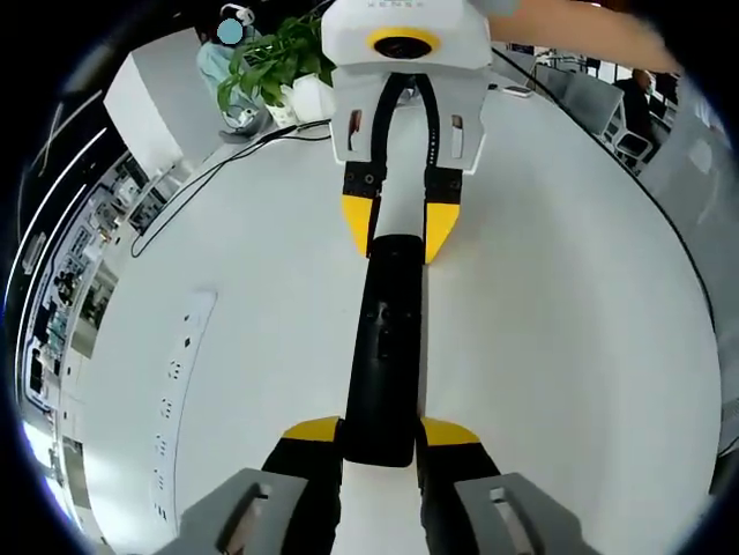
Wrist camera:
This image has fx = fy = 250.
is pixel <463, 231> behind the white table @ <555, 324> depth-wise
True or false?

True.

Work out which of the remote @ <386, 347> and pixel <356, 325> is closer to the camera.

The remote @ <386, 347> sits closer.

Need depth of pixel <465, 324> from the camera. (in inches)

6.0 in.

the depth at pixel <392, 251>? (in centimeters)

That's 15.7 cm.

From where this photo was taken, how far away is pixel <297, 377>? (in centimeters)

Roughly 15.5 cm.

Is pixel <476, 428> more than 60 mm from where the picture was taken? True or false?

True.

